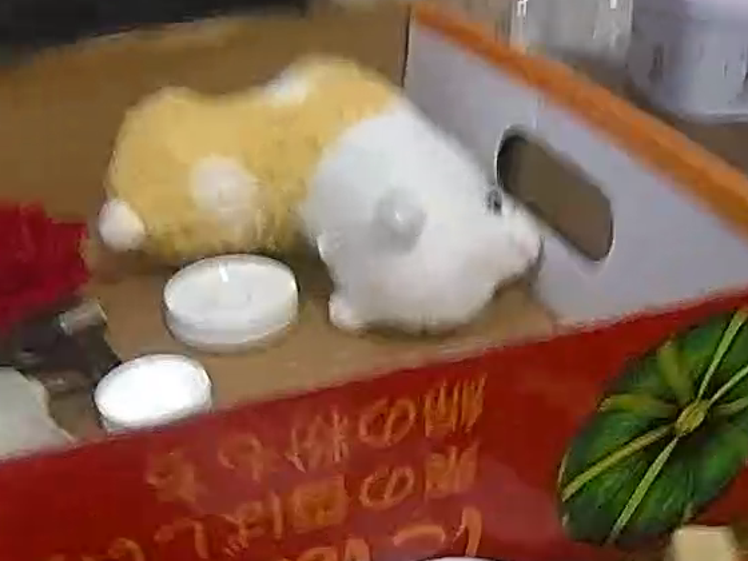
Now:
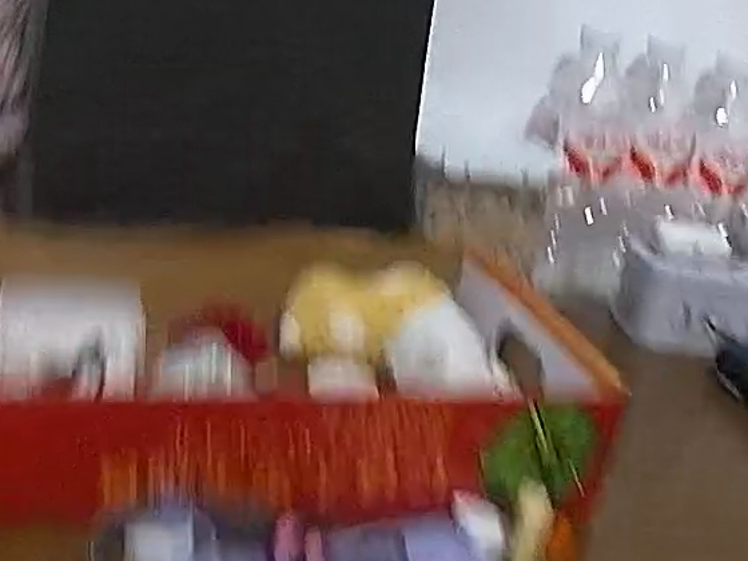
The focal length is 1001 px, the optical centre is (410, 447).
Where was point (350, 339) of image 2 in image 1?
[234, 212]
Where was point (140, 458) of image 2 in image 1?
out of view
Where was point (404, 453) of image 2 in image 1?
[395, 510]
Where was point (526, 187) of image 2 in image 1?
out of view
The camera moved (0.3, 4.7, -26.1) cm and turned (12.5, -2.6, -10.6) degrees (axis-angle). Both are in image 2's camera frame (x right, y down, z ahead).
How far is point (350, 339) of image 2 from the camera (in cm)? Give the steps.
In image 1: (234, 212)
Lens distortion: too large to triangulate
Depth by eye ≈ 57.2 cm
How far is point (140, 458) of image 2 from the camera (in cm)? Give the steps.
In image 1: out of view, so can't triangulate
Depth by eye ≈ 39.9 cm
